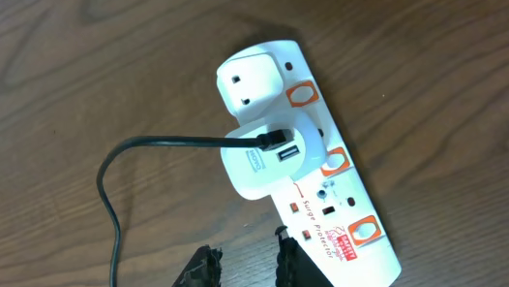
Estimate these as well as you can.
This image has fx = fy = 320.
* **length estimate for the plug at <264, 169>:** 66 millimeters
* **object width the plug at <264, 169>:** 47 millimeters
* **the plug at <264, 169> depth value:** 207 millimeters
